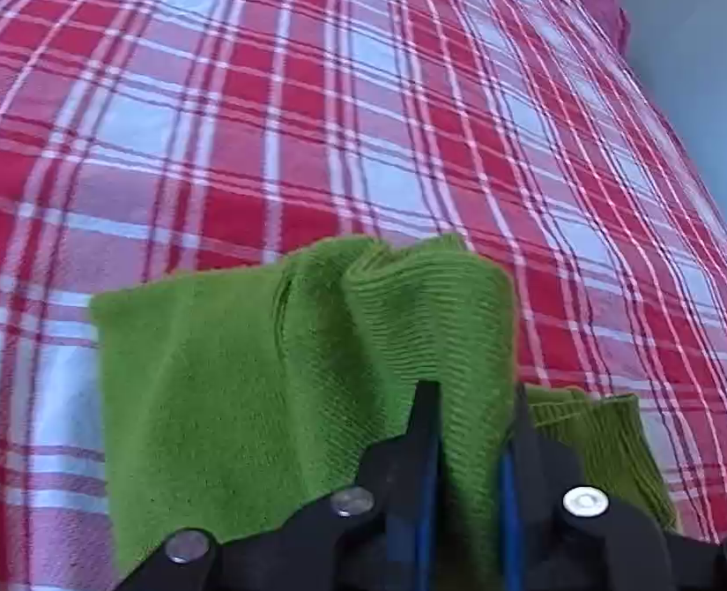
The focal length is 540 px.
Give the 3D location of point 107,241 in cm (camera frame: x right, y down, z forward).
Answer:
(-11.7, -2.2, 22.4)

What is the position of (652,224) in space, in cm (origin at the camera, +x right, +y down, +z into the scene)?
(29.4, -7.1, 49.1)

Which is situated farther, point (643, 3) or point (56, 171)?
point (643, 3)

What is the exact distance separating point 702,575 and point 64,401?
20.8 centimetres

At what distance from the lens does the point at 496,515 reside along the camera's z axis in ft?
0.312

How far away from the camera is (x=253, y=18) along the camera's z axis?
37.7 centimetres

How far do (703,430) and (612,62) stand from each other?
73.8cm

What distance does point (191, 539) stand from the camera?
0.073 m

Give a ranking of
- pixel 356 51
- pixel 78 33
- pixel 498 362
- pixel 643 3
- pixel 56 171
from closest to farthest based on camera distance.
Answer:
1. pixel 498 362
2. pixel 56 171
3. pixel 78 33
4. pixel 356 51
5. pixel 643 3

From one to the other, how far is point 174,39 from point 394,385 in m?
0.305

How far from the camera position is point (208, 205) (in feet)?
0.840

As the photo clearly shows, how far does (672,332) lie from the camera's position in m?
0.389

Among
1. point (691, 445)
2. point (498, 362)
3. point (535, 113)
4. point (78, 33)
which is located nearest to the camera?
point (498, 362)

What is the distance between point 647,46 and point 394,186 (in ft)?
6.044

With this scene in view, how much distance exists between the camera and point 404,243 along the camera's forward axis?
30.0 cm

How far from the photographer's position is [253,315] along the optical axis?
0.163 metres

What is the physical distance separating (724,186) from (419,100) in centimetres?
144.1

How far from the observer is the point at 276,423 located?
14.5cm

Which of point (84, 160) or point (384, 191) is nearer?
point (84, 160)

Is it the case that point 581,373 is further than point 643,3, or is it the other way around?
point 643,3

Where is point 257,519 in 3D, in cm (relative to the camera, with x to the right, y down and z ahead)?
(-3.2, 6.2, 14.1)

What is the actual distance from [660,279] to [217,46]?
41.0 cm

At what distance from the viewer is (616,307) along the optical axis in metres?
0.369
